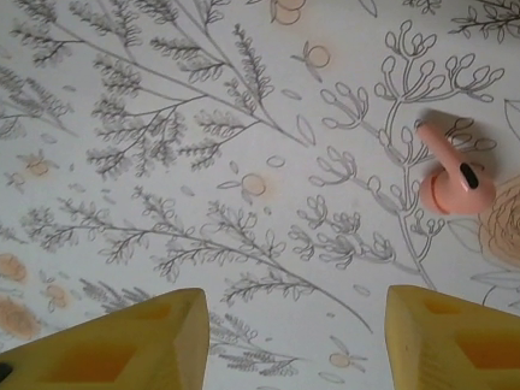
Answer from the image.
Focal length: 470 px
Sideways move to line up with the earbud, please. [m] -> I'd say 0.048 metres to the right.
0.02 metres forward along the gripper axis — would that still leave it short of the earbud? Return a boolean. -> True
